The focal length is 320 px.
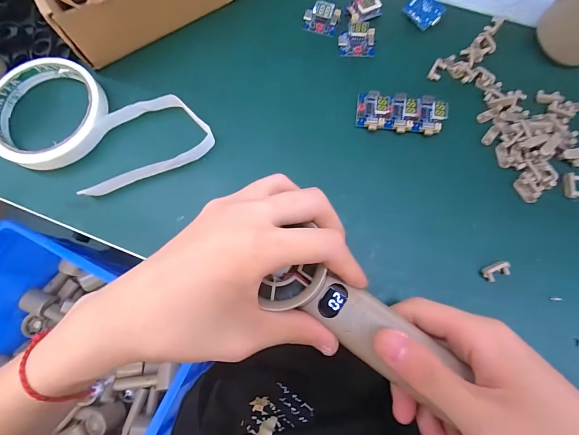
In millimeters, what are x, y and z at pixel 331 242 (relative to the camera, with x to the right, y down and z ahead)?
(21, 13, 163)

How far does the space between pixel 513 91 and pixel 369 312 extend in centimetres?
21.3

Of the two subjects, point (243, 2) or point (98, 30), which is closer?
point (98, 30)

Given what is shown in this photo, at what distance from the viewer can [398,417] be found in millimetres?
187

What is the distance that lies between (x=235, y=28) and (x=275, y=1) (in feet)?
0.15

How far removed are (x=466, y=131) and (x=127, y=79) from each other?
0.941ft

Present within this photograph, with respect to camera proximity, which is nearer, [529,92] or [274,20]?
[529,92]

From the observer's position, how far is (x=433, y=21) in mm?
271

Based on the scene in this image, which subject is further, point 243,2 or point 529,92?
point 243,2

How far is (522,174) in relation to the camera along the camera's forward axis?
0.796ft

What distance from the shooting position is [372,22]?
0.926ft

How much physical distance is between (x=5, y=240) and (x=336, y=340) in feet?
2.49

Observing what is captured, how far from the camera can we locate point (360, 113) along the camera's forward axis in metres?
0.26

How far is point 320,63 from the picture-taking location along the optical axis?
0.913 ft

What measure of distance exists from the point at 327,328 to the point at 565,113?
24.8 cm

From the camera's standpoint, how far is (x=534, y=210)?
0.24m

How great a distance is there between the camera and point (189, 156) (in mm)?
253

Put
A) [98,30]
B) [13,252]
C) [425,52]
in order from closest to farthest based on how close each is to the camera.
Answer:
[98,30] < [425,52] < [13,252]

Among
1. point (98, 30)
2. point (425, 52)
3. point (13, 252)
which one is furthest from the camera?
point (13, 252)

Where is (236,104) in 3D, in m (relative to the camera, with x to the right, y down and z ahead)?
(-0.044, -0.095, 0.271)

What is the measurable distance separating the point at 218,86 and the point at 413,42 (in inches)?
6.76

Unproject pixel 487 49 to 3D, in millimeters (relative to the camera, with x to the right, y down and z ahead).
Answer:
(164, -139, 267)

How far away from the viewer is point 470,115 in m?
0.26
